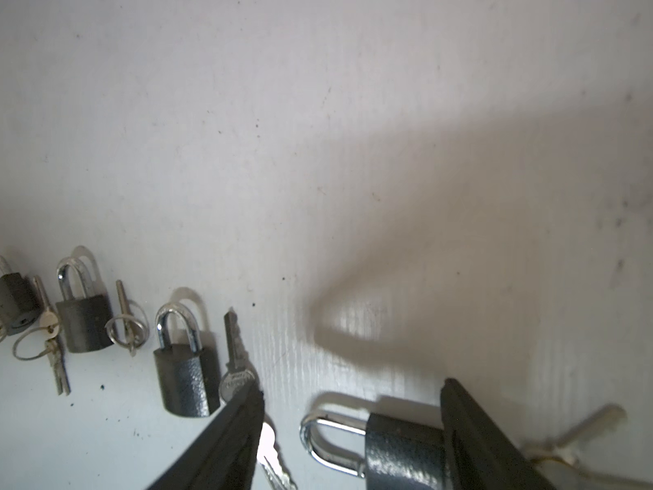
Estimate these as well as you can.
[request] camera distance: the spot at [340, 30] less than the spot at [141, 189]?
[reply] yes
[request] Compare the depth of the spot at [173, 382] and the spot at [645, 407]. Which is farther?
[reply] the spot at [173, 382]
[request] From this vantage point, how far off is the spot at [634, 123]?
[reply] 6.3 cm
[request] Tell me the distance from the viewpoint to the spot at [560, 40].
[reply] 6.7 cm
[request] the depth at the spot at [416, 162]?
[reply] 8.7 cm
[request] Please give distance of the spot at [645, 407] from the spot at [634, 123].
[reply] 7.5 cm
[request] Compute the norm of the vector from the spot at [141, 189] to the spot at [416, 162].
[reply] 13.3 cm
